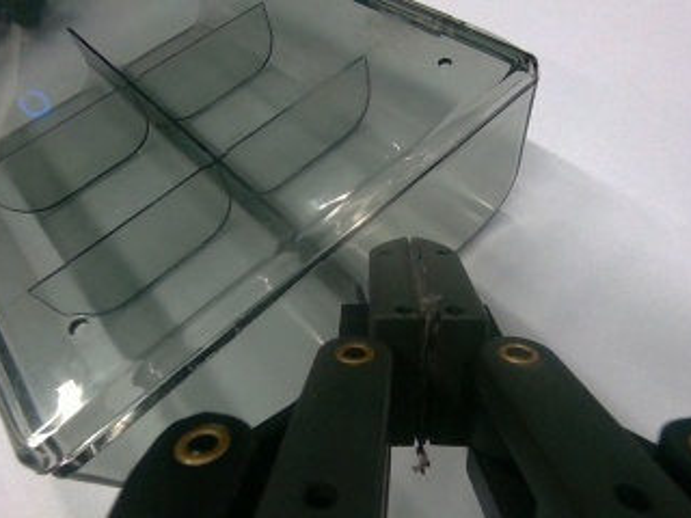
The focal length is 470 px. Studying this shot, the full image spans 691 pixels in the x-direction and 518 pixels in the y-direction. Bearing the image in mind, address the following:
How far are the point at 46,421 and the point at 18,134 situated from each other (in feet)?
0.56

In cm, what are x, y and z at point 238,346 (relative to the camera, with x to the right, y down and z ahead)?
(-2.9, 2.4, 12.9)

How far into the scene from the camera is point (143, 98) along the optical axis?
0.16m

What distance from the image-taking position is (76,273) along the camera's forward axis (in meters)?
0.15

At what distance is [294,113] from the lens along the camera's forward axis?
144 mm

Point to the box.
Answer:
(229, 162)

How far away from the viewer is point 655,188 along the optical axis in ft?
0.45

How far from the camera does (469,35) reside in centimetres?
11.6

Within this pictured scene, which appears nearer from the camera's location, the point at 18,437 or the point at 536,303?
the point at 18,437

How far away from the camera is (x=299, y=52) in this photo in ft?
0.61

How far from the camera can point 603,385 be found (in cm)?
10.9

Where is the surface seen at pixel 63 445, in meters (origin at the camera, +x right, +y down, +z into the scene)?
(-0.045, 0.030, 0.076)

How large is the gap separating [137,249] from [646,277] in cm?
15.1

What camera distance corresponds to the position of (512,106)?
0.350 feet

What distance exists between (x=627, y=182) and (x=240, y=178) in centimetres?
11.8

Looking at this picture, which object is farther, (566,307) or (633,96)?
(633,96)

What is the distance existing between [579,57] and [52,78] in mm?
214

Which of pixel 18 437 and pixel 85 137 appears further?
pixel 85 137
